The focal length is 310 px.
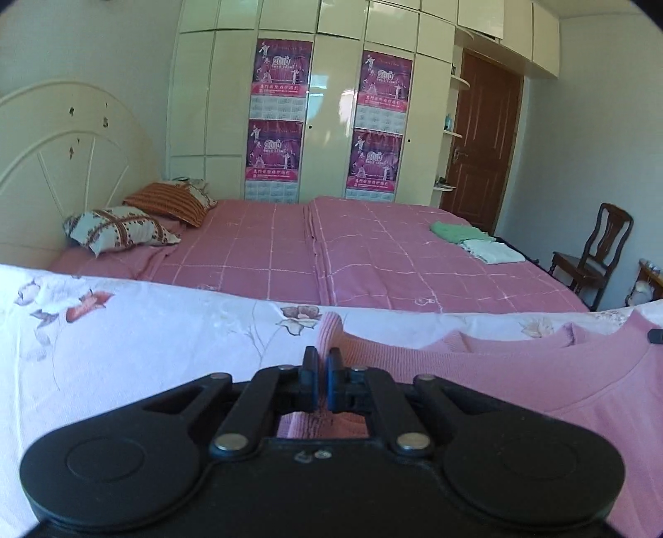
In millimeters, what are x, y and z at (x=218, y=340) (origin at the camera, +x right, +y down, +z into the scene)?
(-77, 43, 216)

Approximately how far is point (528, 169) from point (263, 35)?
2757 mm

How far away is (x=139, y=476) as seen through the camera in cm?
4.4

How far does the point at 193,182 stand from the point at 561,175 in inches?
122.49

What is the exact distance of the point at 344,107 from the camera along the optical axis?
1.922 metres

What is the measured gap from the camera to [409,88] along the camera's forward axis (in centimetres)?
188.3

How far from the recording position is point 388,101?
6.317 ft

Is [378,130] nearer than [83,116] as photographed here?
No

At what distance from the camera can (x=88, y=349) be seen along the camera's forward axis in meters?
0.174

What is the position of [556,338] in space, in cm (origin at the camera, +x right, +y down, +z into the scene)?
(25.0, 6.1, 26.0)

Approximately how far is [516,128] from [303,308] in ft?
11.311

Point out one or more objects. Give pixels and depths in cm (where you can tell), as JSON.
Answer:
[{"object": "brown door", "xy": [481, 141], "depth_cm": 254.8}, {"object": "white floral-print sheet", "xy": [124, 331], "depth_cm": 19.9}, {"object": "wooden chair", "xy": [597, 253]}, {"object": "pink checked cover", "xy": [373, 257], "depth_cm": 101.2}, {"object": "pink knitted sweater", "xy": [518, 373]}, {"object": "headboard", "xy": [62, 166]}]

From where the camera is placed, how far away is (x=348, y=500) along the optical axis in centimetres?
4.6

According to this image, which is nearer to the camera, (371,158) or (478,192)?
(371,158)

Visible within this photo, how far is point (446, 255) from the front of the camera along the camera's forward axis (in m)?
1.121

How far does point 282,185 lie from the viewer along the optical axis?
212.1 cm

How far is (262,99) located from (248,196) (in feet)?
2.309

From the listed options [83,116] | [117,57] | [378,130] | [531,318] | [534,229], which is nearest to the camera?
[531,318]
